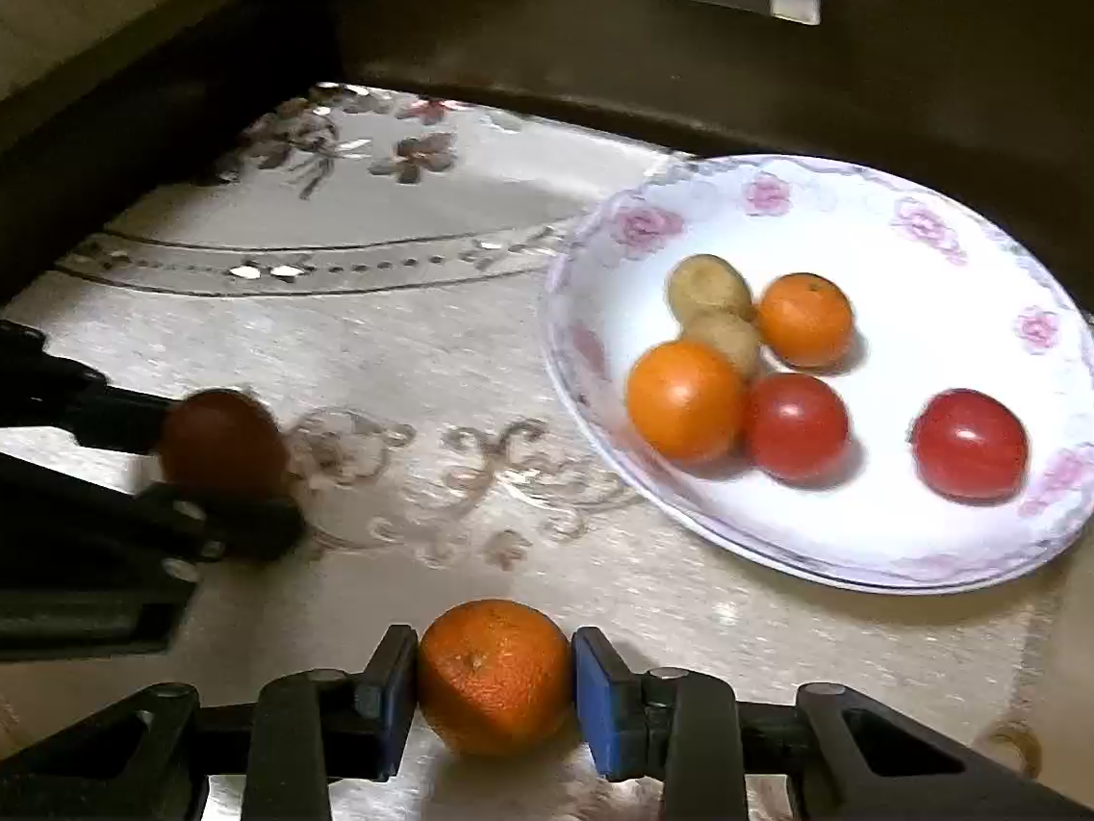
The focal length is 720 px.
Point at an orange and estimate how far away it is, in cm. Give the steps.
Pixel: (494, 664)
Opposite edges: (490, 599), (497, 754)
Span in the image = √((497 - 490)² + (754 - 599)²) = 155 px
True span ≈ 2.9 cm
Distance = focal length · true span / span in the image = 720 · 2.9 / 155 = 13.5 cm
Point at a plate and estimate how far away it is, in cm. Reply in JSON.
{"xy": [954, 303], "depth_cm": 20.8}
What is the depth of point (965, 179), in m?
0.22
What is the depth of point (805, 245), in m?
0.23
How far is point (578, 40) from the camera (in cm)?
27.8
